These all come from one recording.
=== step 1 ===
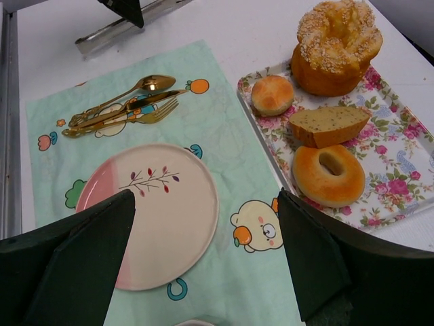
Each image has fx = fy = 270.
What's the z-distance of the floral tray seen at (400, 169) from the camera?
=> Around 36 cm
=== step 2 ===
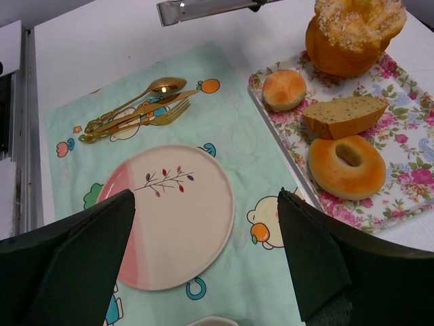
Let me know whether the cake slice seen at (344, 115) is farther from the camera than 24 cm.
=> Yes
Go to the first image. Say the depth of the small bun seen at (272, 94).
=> Around 40 cm
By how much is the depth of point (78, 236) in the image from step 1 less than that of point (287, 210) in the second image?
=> 5 cm
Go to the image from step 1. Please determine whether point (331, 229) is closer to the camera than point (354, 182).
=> Yes
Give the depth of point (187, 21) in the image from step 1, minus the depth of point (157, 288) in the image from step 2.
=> 21 cm
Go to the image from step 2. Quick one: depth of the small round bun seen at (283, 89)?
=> Around 39 cm
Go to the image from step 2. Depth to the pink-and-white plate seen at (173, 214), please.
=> Around 37 cm
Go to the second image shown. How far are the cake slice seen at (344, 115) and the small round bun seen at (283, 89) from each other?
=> Around 10 cm
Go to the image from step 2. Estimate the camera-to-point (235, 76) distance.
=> Around 46 cm
